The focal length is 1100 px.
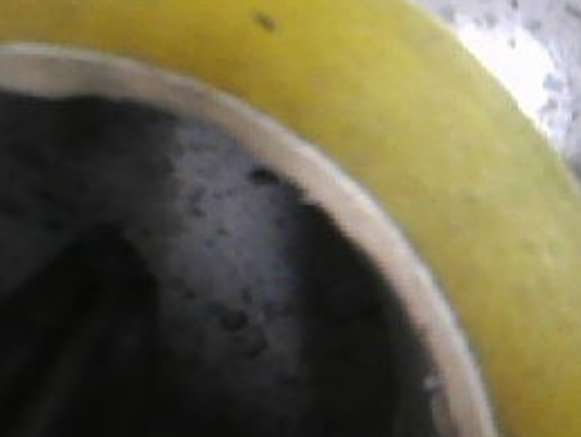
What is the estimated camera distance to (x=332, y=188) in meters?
0.090

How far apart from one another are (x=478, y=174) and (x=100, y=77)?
0.104 feet

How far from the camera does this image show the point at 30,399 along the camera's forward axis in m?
0.094

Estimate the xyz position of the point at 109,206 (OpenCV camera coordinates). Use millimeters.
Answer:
(-22, -2, 138)

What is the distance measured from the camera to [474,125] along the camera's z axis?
90 millimetres

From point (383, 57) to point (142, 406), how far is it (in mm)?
57

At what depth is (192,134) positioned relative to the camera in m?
0.137

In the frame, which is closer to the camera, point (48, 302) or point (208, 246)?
point (48, 302)

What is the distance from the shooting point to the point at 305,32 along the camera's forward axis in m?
0.089

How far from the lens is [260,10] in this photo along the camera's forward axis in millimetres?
89

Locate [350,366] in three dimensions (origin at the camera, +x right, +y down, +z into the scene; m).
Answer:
(0.007, 0.018, 0.140)

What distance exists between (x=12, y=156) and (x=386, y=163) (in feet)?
0.205

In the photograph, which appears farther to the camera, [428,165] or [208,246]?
[208,246]

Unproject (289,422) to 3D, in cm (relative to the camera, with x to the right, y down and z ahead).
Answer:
(0.0, 2.4, 14.0)

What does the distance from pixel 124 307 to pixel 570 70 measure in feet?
0.206

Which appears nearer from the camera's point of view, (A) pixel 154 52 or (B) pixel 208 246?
(A) pixel 154 52

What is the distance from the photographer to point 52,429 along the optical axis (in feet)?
0.318

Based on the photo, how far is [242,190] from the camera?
0.138 metres

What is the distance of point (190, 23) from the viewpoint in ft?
0.291

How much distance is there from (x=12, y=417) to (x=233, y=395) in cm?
5.0

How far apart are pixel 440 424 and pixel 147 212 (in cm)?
5.4
